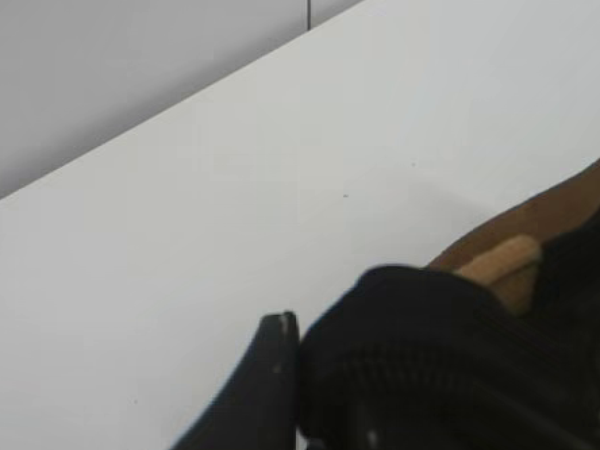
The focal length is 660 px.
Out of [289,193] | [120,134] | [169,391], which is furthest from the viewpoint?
[120,134]

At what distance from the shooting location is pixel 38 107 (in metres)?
0.46

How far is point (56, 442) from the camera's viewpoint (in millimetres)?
345

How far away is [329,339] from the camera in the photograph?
0.10 m

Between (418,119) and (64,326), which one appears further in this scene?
(418,119)

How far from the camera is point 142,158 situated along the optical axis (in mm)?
479

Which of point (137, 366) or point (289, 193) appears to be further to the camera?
point (289, 193)

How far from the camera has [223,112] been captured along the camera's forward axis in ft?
1.68

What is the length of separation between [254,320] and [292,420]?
0.999 ft

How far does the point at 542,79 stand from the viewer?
1.741ft

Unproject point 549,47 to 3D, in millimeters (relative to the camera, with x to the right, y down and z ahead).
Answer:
(211, -150, 558)

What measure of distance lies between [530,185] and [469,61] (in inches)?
5.79

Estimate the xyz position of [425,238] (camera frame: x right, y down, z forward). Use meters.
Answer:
(0.080, 0.009, 0.425)

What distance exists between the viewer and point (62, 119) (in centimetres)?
47.9

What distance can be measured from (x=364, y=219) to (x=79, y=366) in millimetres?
194

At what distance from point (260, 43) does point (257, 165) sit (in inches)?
6.15

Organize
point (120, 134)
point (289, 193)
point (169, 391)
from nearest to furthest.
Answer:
1. point (169, 391)
2. point (289, 193)
3. point (120, 134)

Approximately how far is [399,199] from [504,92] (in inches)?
5.80

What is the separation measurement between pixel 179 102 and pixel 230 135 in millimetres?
79

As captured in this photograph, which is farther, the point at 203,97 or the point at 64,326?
the point at 203,97

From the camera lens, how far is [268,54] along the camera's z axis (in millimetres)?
563

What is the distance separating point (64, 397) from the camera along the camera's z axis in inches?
14.18

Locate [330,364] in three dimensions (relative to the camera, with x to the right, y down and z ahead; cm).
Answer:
(0.4, 2.0, 9.9)
